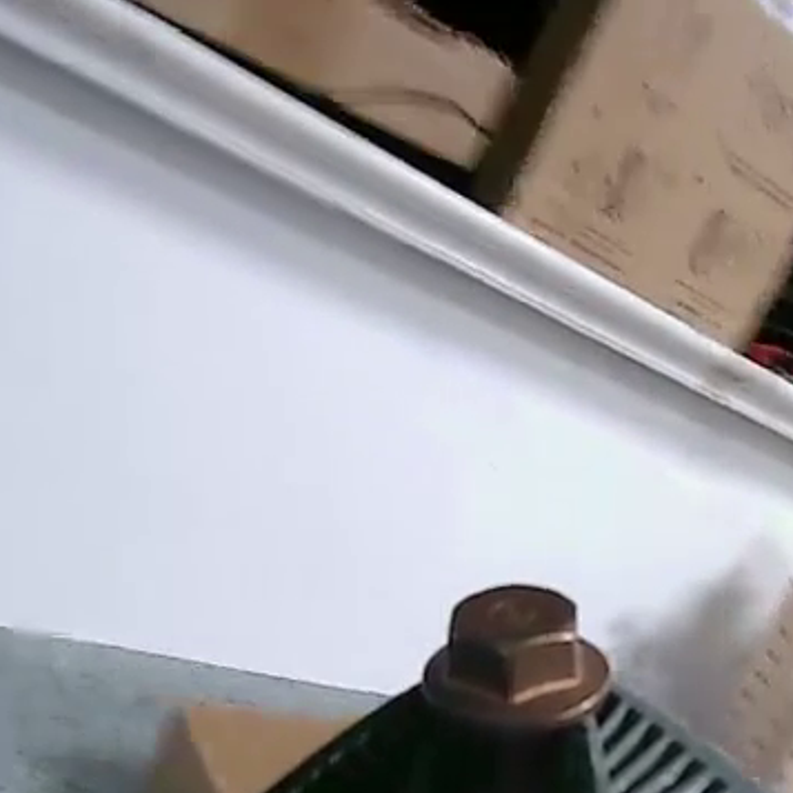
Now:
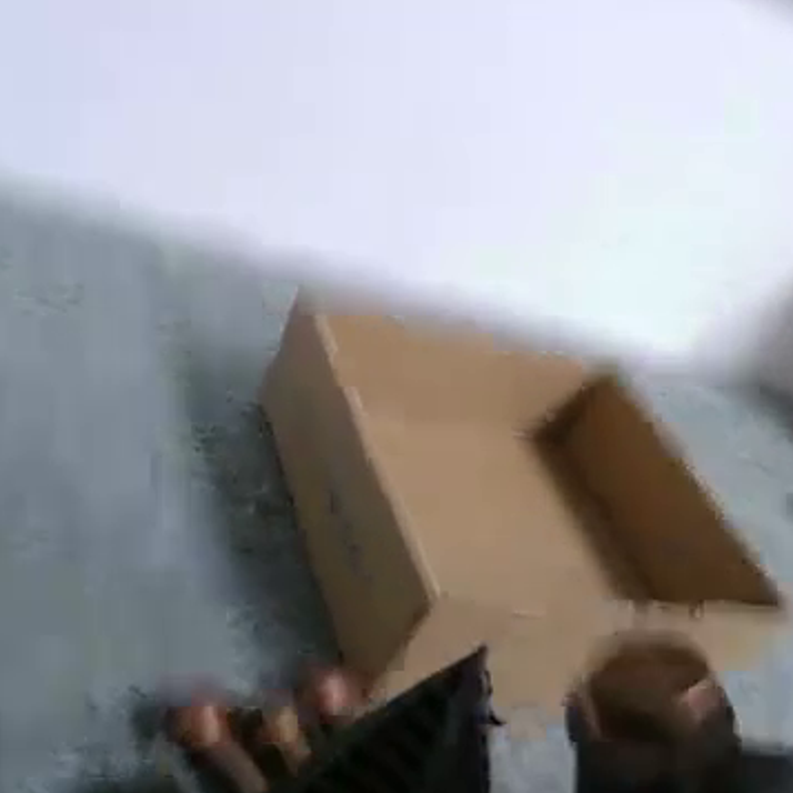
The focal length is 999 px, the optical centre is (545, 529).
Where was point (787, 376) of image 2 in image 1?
hidden
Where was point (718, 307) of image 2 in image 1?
hidden
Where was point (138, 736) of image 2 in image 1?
out of view
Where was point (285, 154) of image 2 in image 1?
[163, 569]
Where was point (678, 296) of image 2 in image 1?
hidden
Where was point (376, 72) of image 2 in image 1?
[248, 496]
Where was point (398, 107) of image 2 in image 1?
[269, 523]
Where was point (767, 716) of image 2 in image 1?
out of view
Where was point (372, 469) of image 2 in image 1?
out of view
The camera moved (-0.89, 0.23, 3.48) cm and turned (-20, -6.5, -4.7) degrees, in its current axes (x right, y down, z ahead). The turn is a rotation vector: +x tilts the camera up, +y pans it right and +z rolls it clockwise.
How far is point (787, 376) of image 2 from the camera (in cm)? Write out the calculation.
In image 1: hidden, so can't triangulate
Depth: about 68.8 cm
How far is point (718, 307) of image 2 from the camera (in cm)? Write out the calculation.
In image 1: hidden, so can't triangulate
Depth: about 62.0 cm
